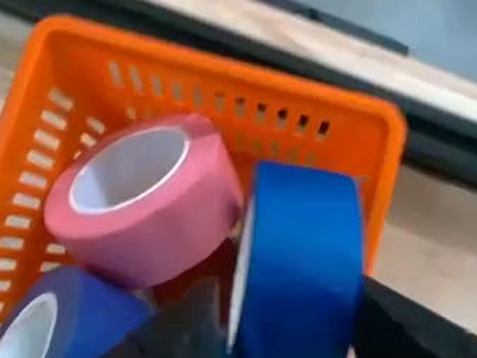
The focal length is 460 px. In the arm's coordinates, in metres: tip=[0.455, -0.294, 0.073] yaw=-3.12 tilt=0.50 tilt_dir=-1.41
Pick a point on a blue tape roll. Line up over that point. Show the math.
Blue tape roll: at (298, 275)
Going straight down, the gripper lands at: (290, 293)
Error right in the image ≈ 0.001 m
Error up in the image ≈ 0.004 m
Image right, in the arm's axes = (cos(yaw), sin(yaw)) = (cos(-3.12), sin(-3.12)) = (-1.000, -0.022)
Image up, in the arm's axes = (-sin(yaw), cos(yaw)) = (0.022, -1.000)
Move = error right × image right + error up × image up = 0.001 × (-1.000, -0.022) + 0.004 × (0.022, -1.000) = (-0.001, -0.004) m
Target = tip + move = (0.455, -0.294) + (-0.001, -0.004) = (0.454, -0.298) m
Length of the move = √((-0.001)² + (-0.004)²) = 0.004 m
Lined up before moving (within 0.02 m)? 0.004 < 0.02, so yes
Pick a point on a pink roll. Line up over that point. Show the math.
Pink roll: at (144, 205)
Going straight down, the gripper lands at: (290, 293)
Error right in the image ≈ -0.039 m
Error up in the image ≈ 0.024 m
Image right, in the arm's axes = (cos(yaw), sin(yaw)) = (cos(-3.12), sin(-3.12)) = (-1.000, -0.022)
Image up, in the arm's axes = (-sin(yaw), cos(yaw)) = (0.022, -1.000)
Move = error right × image right + error up × image up = -0.039 × (-1.000, -0.022) + 0.024 × (0.022, -1.000) = (0.040, -0.023) m
Target = tip + move = (0.455, -0.294) + (0.040, -0.023) = (0.495, -0.317) m
Length of the move = √(0.040² + (-0.023)²) = 0.046 m
Lined up before moving (within 0.02 m)? 0.046 ≥ 0.02, so no
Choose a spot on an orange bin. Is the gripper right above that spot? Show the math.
Orange bin: at (103, 78)
Going straight down, the gripper lands at: (290, 293)
Error right in the image ≈ -0.059 m
Error up in the image ≈ 0.067 m
Image right, in the arm's axes = (cos(yaw), sin(yaw)) = (cos(-3.12), sin(-3.12)) = (-1.000, -0.022)
Image up, in the arm's axes = (-sin(yaw), cos(yaw)) = (0.022, -1.000)
Move = error right × image right + error up × image up = -0.059 × (-1.000, -0.022) + 0.067 × (0.022, -1.000) = (0.060, -0.066) m
Target = tip + move = (0.455, -0.294) + (0.060, -0.066) = (0.515, -0.360) m
Length of the move = √(0.060² + (-0.066)²) = 0.089 m
Lined up (within 0.02 m)? 0.089 ≥ 0.02, so no
